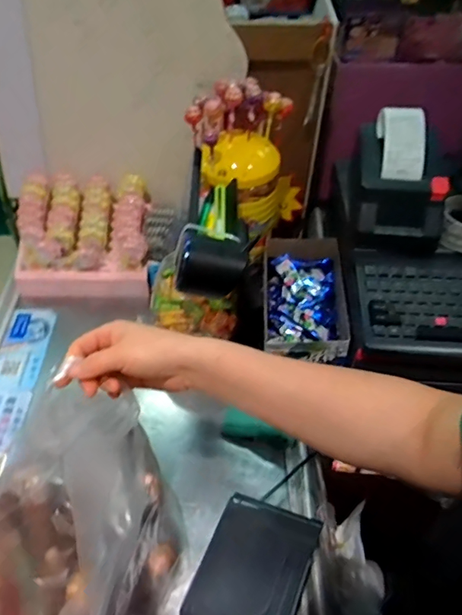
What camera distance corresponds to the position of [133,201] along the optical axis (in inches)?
33.20

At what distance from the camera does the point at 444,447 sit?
385 mm

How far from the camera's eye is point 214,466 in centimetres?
65.8

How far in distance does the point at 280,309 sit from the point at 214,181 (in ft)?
0.756

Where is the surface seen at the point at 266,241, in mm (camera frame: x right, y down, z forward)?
(61, -114, 840)

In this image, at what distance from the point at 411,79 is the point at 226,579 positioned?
2.897ft

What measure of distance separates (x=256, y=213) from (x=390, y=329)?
0.923 ft

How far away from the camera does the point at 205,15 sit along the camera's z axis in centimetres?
71.6

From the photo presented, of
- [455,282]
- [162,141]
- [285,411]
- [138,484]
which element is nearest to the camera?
[285,411]

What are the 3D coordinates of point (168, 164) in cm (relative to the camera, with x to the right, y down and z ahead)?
(-11.2, -25.6, 85.6)

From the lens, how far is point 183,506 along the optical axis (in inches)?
24.28

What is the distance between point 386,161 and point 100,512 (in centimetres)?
60.0

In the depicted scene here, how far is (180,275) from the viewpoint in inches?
21.95

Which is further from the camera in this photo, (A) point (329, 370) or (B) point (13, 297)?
(B) point (13, 297)

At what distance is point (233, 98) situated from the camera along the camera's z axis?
2.262 feet

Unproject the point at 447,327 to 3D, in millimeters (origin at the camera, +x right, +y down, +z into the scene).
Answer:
(288, 27, 652)

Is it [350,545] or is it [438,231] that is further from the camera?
[438,231]

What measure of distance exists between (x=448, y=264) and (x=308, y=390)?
0.411 metres

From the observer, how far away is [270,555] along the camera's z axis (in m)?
0.454

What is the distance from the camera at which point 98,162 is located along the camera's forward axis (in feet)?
2.811

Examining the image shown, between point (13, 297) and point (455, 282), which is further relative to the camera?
point (13, 297)

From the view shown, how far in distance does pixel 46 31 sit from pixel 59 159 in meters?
0.202

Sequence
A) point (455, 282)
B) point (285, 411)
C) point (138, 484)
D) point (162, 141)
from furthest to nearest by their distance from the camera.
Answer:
point (162, 141), point (455, 282), point (138, 484), point (285, 411)
